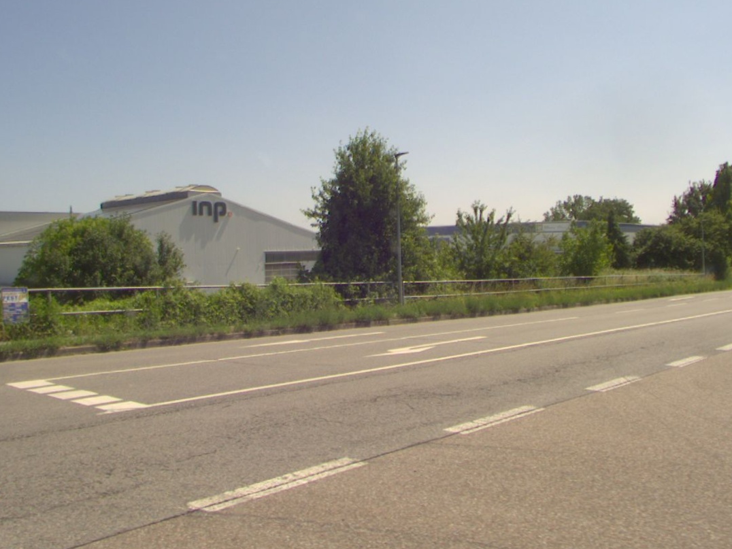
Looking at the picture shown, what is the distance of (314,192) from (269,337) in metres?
12.3

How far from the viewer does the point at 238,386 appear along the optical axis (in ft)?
29.4

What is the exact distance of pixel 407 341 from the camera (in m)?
15.6

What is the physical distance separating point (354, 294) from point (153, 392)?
55.2ft

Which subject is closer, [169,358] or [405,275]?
[169,358]

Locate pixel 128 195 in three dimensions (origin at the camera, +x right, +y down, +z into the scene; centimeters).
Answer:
(-2441, -785, 6766)

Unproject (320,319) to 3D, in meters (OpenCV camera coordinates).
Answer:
(-1.33, 1.23, 19.15)

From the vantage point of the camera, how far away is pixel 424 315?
23142 mm

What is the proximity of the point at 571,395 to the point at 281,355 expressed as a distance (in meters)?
6.10

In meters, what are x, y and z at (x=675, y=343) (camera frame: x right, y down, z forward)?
(6.52, 1.39, 14.39)

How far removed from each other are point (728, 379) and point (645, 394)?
1.94 metres

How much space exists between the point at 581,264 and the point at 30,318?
35.7 metres

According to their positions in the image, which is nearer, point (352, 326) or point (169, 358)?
point (169, 358)

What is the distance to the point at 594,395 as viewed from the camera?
27.5ft

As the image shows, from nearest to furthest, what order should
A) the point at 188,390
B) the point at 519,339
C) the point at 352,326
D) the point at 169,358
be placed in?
1. the point at 188,390
2. the point at 169,358
3. the point at 519,339
4. the point at 352,326

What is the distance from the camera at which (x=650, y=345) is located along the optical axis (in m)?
13.9

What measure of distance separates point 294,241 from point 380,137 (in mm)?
38339

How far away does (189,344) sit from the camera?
15.6 meters

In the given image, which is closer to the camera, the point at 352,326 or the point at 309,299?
the point at 352,326

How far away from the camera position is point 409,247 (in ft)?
91.6

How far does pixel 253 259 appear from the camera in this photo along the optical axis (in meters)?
61.4

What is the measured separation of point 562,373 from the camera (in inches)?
400

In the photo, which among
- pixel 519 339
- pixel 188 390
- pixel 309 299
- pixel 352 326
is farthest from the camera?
pixel 309 299
